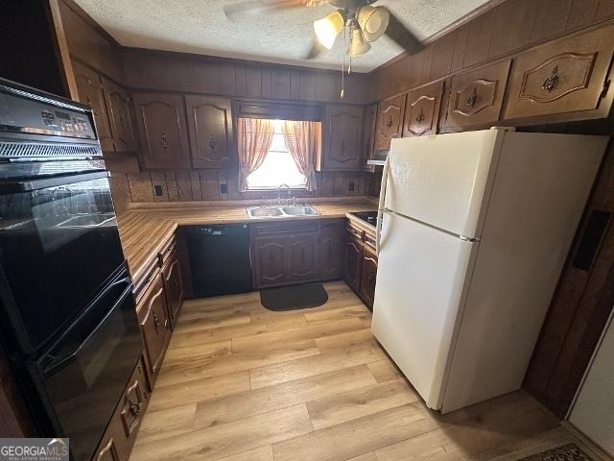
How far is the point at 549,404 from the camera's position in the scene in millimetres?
1562

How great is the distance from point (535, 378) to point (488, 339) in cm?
61

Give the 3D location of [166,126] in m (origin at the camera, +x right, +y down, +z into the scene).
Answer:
(-1.36, -1.00, 2.39)

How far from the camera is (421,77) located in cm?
204

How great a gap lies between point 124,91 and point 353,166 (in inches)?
92.9

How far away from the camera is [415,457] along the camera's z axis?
4.33ft

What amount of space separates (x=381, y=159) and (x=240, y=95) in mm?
1587

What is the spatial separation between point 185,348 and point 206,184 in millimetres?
1715

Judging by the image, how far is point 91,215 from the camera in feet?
3.12

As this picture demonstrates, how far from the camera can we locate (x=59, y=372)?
76 cm

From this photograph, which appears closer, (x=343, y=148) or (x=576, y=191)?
(x=576, y=191)

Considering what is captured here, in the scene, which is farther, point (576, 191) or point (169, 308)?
point (169, 308)

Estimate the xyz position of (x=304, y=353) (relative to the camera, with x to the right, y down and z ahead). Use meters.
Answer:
(-0.02, 0.99, 1.99)

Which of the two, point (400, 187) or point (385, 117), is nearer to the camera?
point (400, 187)

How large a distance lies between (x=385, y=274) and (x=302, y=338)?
3.00ft

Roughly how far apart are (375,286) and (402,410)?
880 millimetres

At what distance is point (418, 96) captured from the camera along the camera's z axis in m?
2.06

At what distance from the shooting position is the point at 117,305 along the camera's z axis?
1.10m

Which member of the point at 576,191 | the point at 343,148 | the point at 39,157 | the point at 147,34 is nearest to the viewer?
the point at 39,157

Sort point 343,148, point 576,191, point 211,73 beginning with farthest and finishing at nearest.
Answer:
point 343,148
point 211,73
point 576,191

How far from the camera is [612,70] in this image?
3.38ft

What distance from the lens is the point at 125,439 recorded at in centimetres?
121

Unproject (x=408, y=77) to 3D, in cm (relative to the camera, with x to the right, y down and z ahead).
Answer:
(89, -135, 219)
